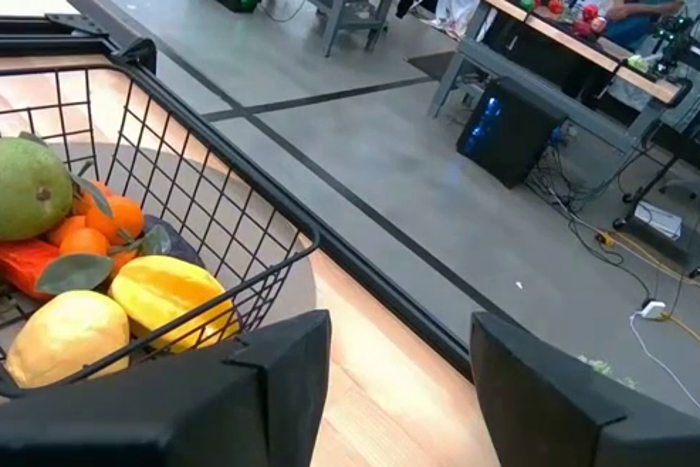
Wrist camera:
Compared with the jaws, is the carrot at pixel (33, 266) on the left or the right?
left
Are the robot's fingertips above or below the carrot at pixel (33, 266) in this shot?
below
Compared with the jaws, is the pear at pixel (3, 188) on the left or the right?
left
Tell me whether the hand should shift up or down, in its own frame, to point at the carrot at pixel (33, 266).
down
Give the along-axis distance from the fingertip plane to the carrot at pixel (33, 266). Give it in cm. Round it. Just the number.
21
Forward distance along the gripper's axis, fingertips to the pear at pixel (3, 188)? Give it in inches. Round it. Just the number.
9
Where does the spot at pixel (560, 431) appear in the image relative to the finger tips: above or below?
below
